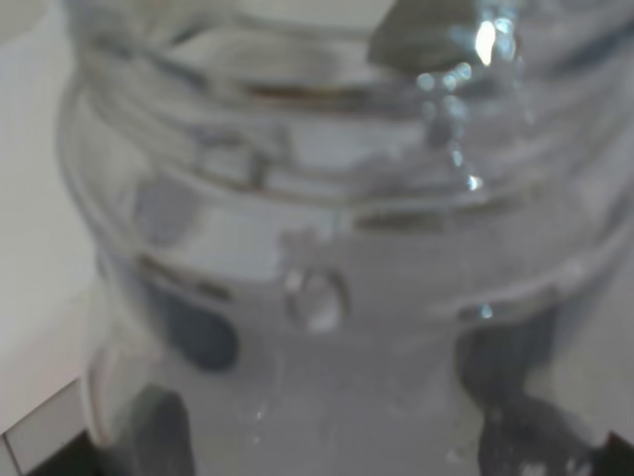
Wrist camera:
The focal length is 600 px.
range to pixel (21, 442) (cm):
46.0
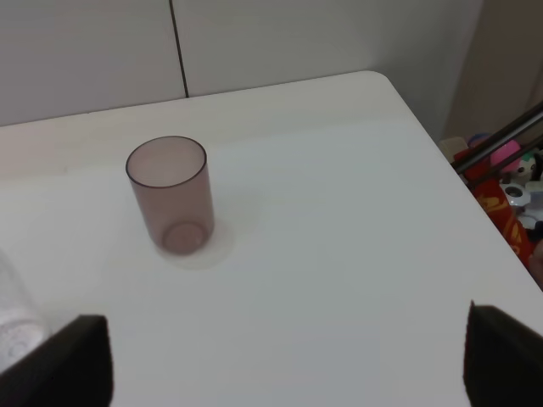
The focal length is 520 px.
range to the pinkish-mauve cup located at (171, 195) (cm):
42.8
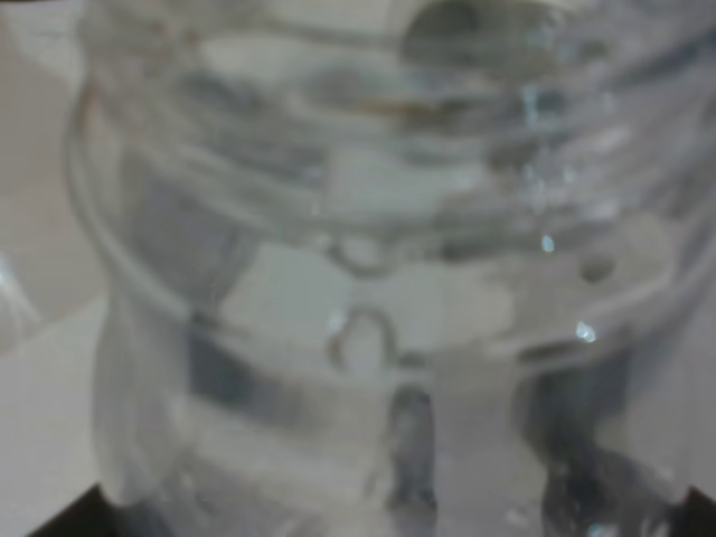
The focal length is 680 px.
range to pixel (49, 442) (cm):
26.6
